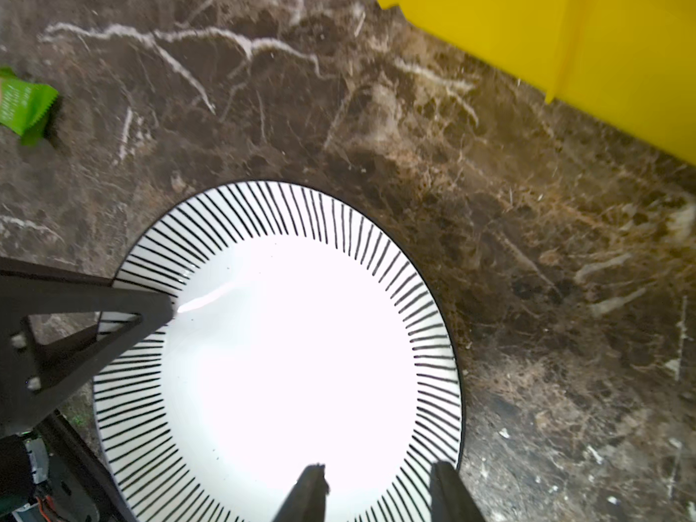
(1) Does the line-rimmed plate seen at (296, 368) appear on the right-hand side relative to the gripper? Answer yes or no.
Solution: no
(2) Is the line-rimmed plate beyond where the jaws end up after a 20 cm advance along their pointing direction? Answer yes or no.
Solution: no
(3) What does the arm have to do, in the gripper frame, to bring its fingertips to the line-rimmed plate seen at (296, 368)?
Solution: left by 4.5 cm, down by 3.9 cm, forward by 9.4 cm
